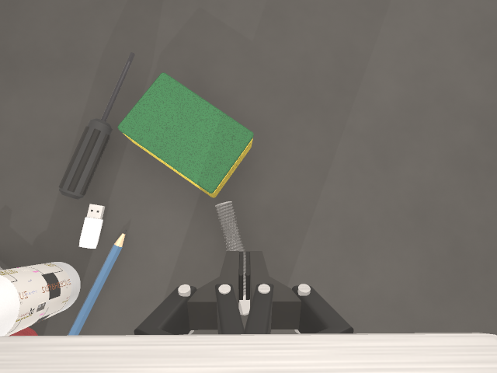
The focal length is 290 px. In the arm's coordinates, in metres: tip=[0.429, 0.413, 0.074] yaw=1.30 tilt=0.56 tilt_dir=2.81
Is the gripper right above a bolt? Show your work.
Bolt: at (233, 244)
Where the gripper would land: (239, 249)
Offset right in the image: about -0.005 m
Offset up in the image: about 0.005 m
Image right, in the arm's axes = (cos(yaw), sin(yaw)) = (cos(1.30), sin(1.30)) = (0.267, 0.964)
Image up, in the arm's axes = (-sin(yaw), cos(yaw)) = (-0.964, 0.267)
Move = offset right * image right + offset up * image up = -0.005 * (0.267, 0.964) + 0.005 * (-0.964, 0.267) = (-0.006, -0.003) m
New position = tip + move = (0.429, 0.413) + (-0.006, -0.003) = (0.423, 0.410) m
Distance to move = sqrt((-0.006)^2 + (-0.003)^2) = 0.007 m
Lined up (within 0.02 m)? 0.007 < 0.02, so yes
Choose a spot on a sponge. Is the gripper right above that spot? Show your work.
Sponge: at (187, 134)
Where the gripper would land: (239, 249)
Offset right in the image: about -0.044 m
Offset up in the image: about 0.095 m
Image right, in the arm's axes = (cos(yaw), sin(yaw)) = (cos(1.30), sin(1.30)) = (0.267, 0.964)
Image up, in the arm's axes = (-sin(yaw), cos(yaw)) = (-0.964, 0.267)
Move = offset right * image right + offset up * image up = -0.044 * (0.267, 0.964) + 0.095 * (-0.964, 0.267) = (-0.103, -0.017) m
New position = tip + move = (0.429, 0.413) + (-0.103, -0.017) = (0.326, 0.396) m
Distance to move = sqrt((-0.103)^2 + (-0.017)^2) = 0.104 m
Lined up (within 0.02 m)? 0.104 >= 0.02, so no
